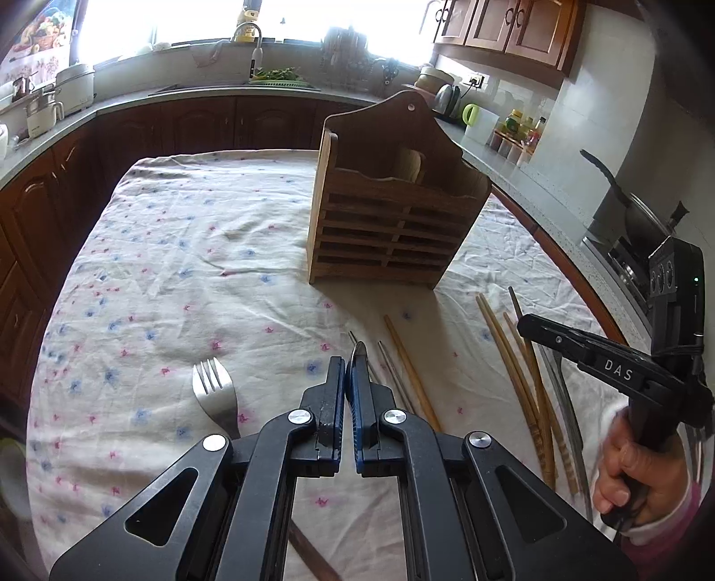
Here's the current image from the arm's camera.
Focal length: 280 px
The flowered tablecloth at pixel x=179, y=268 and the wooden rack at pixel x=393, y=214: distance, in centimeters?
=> about 20.7 centimeters
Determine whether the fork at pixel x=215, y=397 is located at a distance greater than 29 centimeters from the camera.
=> no
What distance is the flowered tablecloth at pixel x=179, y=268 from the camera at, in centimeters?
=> about 23.6 centimeters
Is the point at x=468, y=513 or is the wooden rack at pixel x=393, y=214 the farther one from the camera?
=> the wooden rack at pixel x=393, y=214
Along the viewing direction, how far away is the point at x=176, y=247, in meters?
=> about 0.254 meters
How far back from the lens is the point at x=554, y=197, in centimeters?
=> about 69.2 centimeters
